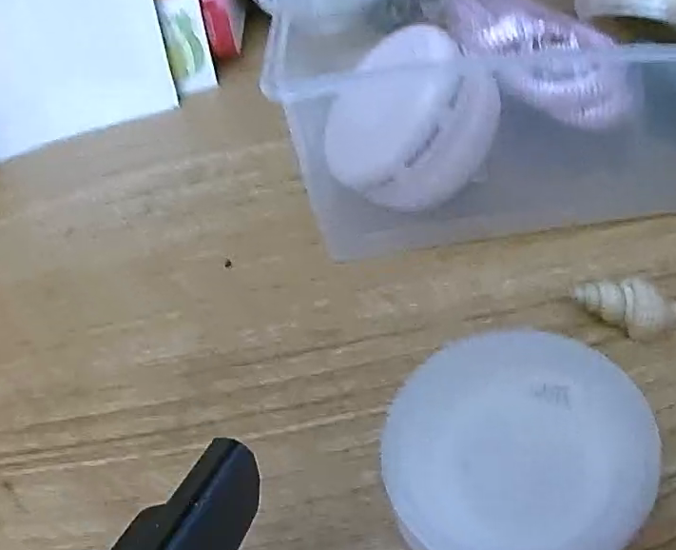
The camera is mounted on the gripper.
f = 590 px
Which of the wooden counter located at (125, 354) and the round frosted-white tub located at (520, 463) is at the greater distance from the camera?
My answer is the wooden counter.
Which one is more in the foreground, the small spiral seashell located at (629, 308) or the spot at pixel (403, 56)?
That would be the small spiral seashell located at (629, 308).
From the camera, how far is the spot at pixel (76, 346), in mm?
It's about 201 millimetres away.
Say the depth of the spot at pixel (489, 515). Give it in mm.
That's 110 millimetres.
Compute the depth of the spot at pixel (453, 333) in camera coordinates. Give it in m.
About 0.178 metres.
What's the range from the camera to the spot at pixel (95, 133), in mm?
Around 295 millimetres.
